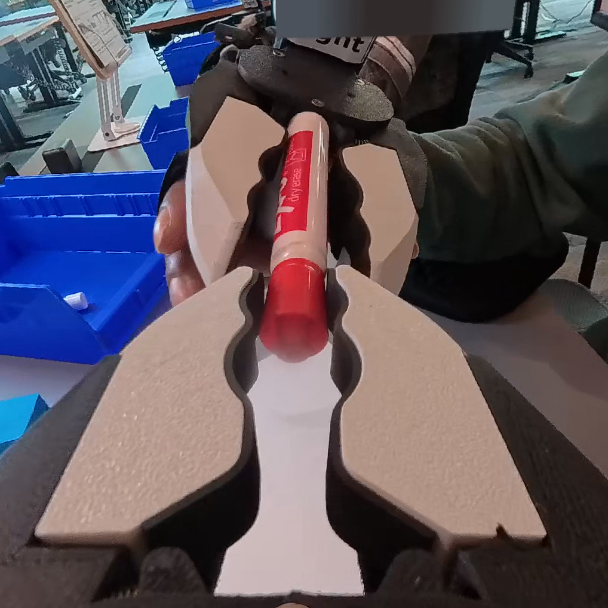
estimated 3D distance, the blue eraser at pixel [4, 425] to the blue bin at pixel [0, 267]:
0.328 m
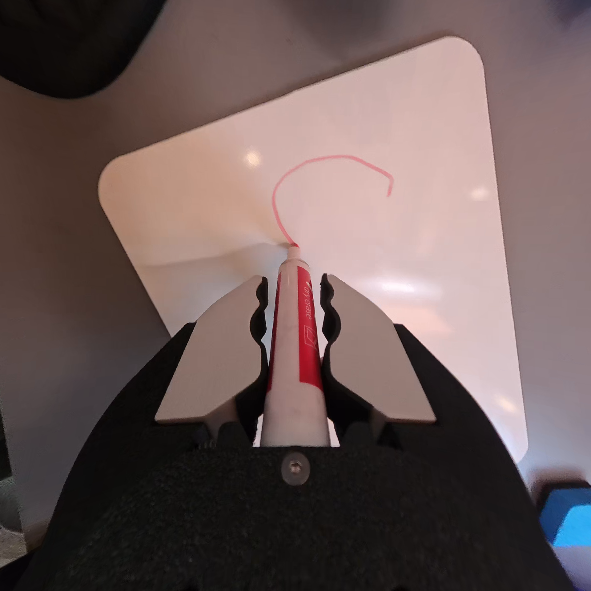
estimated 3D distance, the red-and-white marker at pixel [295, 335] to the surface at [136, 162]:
0.136 m
